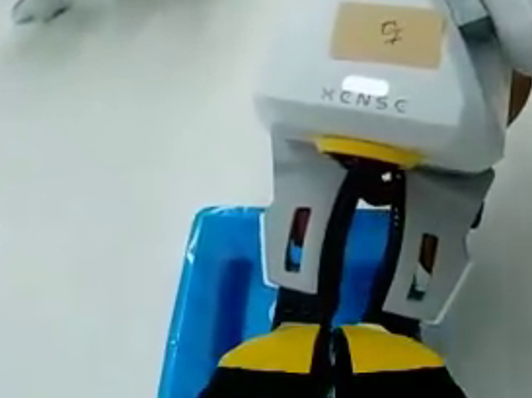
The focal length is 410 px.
Tell me the distance from the camera to the tan sticker at (x=400, y=36). Use millimeters.

Approx. 88 mm.

Please give distance of the blue container at (x=223, y=309) from the tan sticker at (x=400, y=36). Use millimeters.

Approx. 203 mm.

Estimate the camera's range to the blue container at (x=223, y=309). Use millimeters.

Approx. 228 mm.

Can you estimate how long the tan sticker at (x=400, y=36) is? Use millimeters.

Approx. 25 mm.

